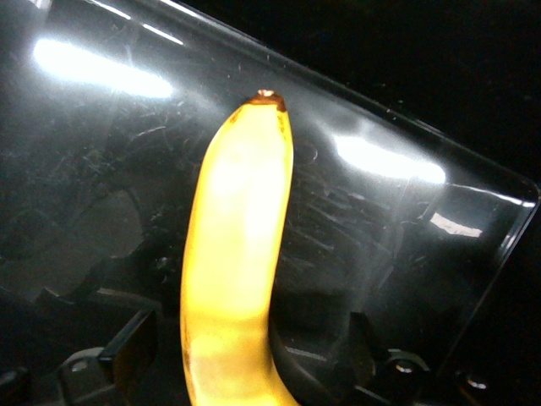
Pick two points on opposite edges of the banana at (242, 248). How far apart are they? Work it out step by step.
Physical size ≈ 3.5 cm
Endpoints: (184, 250), (280, 248)
Size in pixels = √((280 - 184)² + (250 - 248)²) = 96 px
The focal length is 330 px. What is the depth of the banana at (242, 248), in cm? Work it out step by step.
Depth = focal length · physical size / size in pixels = 330 · 3.5 / 96 = 12.0 cm
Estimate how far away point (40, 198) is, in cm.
14.9
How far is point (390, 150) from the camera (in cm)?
14.9
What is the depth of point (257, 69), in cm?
14.2
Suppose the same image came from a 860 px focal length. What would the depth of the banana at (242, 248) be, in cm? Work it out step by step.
Depth = focal length · physical size / size in pixels = 860 · 3.5 / 96 = 31.4 cm
